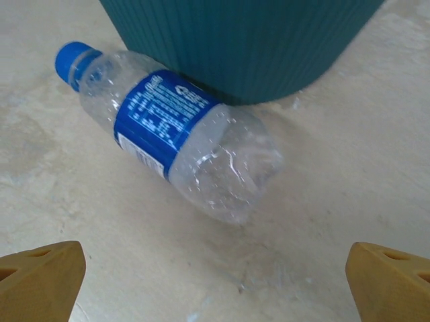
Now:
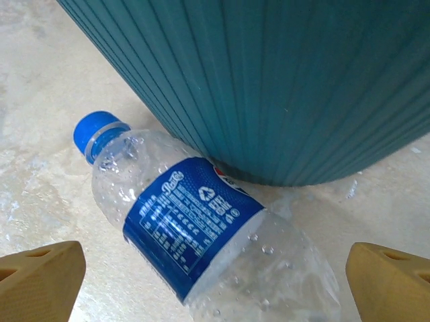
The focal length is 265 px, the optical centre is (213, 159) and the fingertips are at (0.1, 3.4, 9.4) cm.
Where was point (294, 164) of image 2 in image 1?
[248, 71]
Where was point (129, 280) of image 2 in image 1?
[116, 189]
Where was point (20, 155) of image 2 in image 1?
out of view
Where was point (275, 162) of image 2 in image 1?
[234, 69]
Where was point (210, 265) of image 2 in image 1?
[189, 137]
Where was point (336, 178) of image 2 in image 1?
[282, 95]
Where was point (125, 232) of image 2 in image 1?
[117, 128]
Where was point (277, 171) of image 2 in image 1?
[236, 82]
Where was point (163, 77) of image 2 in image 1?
out of view
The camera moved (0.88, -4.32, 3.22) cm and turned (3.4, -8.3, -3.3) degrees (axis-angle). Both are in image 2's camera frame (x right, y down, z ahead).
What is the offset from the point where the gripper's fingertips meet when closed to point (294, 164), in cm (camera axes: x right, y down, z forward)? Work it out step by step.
Match in image 1: (248, 71)
Lens distortion: small
With the camera's turn undone = (248, 71) rotated by (-3.4, 8.3, 3.3) degrees = (292, 89)
Shift in y = 89 - 164 = -75 px
Pixels from centre = 89 - 159 = -70 px
Depth = (focal length * move down - pixels from centre * move ahead) / shift = (265 * (-4.32) - (-70) * 3.22) / (-75) = (-1144.8 - (-225.4)) / (-75) = -919.4 / (-75) = 12.3 cm
Right of the camera = (x - centre x) * depth / focal length = (294 - 213) * 12.3 / 265 = 3.8 cm
Down from the camera = (y - centre y) * depth / focal length = (164 - 159) * 12.3 / 265 = 0.2 cm
Offset = (right, down, depth) - fingertips = (3.8, 0.2, 12.3) - (0.1, 3.4, 9.4) = (3.7, -3.2, 2.9) cm
Between the fingers? no
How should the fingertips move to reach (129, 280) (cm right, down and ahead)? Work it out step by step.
Match in image 1: (116, 189)
Lens distortion: small
With the camera's turn undone = (116, 189) rotated by (-3.4, 8.3, 3.3) degrees = (155, 199)
Shift in y = 199 - 280 = -81 px
Pixels from centre = 199 - 159 = 40 px
Depth = (focal length * move down - pixels from centre * move ahead) / shift = (265 * (-4.32) - 40 * 3.22) / (-81) = (-1144.8 - 128.8) / (-81) = -1273.6 / (-81) = 15.7 cm
Right of the camera = (x - centre x) * depth / focal length = (129 - 213) * 15.7 / 265 = -5.0 cm
Down from the camera = (y - centre y) * depth / focal length = (280 - 159) * 15.7 / 265 = 7.2 cm
Offset = (right, down, depth) - fingertips = (-5.0, 7.2, 15.7) - (0.1, 3.4, 9.4) = (-5.1, 3.8, 6.3) cm
Between the fingers? no
